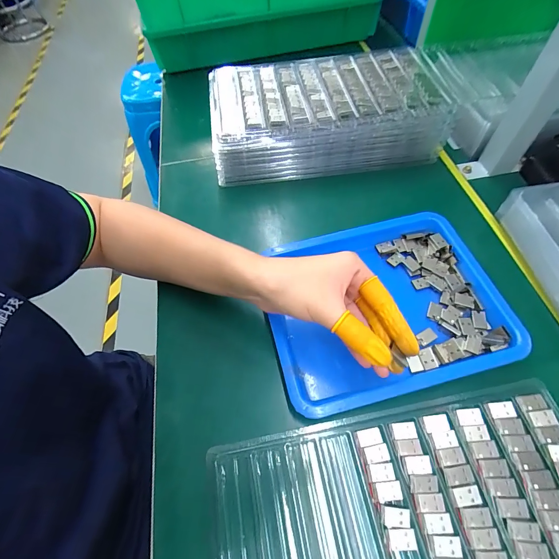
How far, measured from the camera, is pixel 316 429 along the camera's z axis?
267 mm

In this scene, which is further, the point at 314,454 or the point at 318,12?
the point at 318,12

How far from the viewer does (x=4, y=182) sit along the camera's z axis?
0.23 metres

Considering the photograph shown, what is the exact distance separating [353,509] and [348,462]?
0.03 m

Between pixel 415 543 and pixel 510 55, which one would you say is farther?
pixel 510 55

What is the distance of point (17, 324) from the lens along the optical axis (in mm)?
226

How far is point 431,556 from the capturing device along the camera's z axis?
8.55 inches

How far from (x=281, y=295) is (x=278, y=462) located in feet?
0.45

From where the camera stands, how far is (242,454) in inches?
10.06

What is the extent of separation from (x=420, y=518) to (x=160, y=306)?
0.29m

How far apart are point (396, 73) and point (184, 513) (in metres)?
0.53

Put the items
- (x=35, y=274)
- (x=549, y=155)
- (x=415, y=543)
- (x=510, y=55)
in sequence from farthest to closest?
(x=510, y=55)
(x=549, y=155)
(x=35, y=274)
(x=415, y=543)

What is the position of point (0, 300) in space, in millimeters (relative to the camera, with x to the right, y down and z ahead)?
(-190, 14, 214)

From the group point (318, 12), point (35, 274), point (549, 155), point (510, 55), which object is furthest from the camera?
point (318, 12)

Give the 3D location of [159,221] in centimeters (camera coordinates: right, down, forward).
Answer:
(-11.8, -5.8, 31.0)

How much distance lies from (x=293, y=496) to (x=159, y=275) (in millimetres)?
234

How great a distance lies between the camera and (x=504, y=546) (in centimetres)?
21.7

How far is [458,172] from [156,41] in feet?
1.79

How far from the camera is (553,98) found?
326 mm

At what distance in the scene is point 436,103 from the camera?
38.3 cm

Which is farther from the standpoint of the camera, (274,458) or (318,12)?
(318,12)

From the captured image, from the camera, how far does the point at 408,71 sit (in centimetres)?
42.2

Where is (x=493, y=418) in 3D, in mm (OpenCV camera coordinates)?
(177, 115, 259)
